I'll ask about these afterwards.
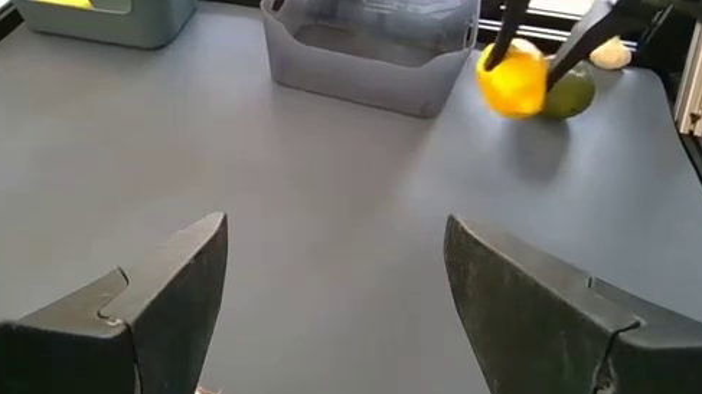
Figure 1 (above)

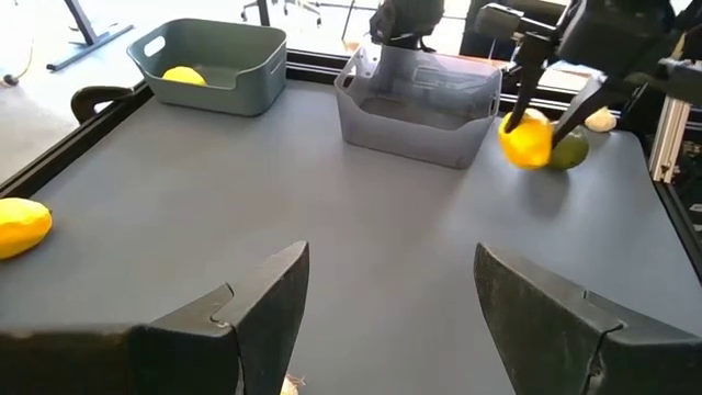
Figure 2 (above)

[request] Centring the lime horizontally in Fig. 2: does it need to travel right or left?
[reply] Left.
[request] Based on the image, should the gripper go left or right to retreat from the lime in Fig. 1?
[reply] Left.
